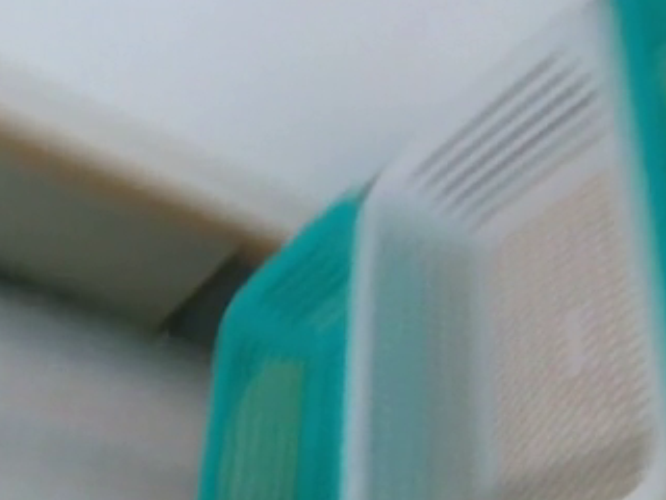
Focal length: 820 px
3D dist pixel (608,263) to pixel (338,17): 304 millimeters
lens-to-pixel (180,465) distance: 1032 millimeters
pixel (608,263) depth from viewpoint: 561 millimeters
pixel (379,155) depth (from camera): 836 millimeters
